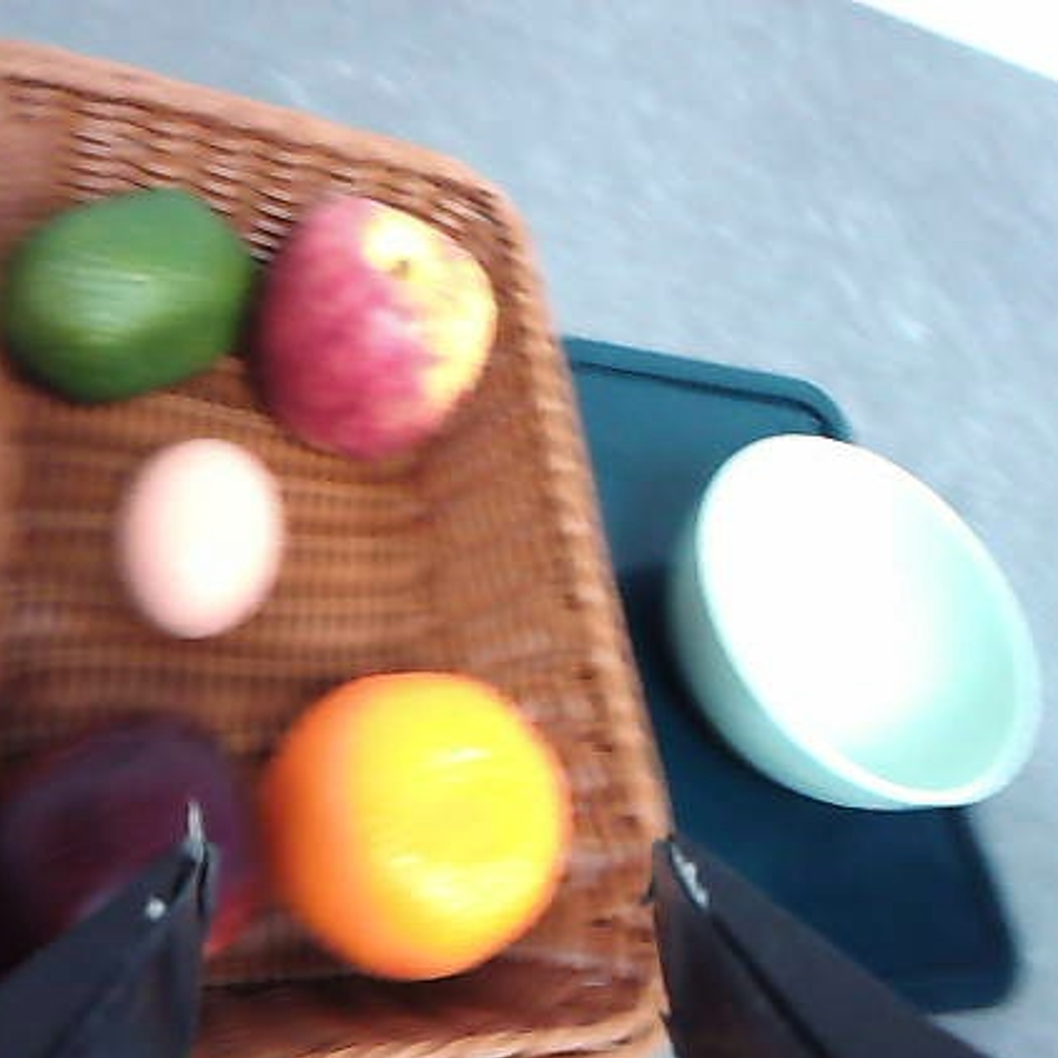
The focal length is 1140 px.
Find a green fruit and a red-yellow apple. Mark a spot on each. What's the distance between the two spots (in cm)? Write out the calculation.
Green fruit: at (124, 294), depth ≈ 31.6 cm
Red-yellow apple: at (374, 324), depth ≈ 33.0 cm
Gap across the image ≈ 6.9 cm
Depth gap = 33.0 - 31.6 = 1.4 cm
Straight-line distance = √(gap across the image² + depth gap²) = √(6.9² + 1.4²) = 7.0 cm
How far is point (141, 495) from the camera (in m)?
0.31
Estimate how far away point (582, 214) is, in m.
0.52
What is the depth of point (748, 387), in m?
0.50
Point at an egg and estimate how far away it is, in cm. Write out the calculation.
Pixel: (201, 507)
Opposite edges: (200, 439), (200, 638)
Apparent span = 638 - 439 = 199 px
Real span ≈ 5.6 cm
Depth = focal length · real span / apparent span = 1140 · 5.6 / 199 = 32.1 cm
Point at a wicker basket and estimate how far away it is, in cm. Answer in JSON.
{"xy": [457, 557], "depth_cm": 37.2}
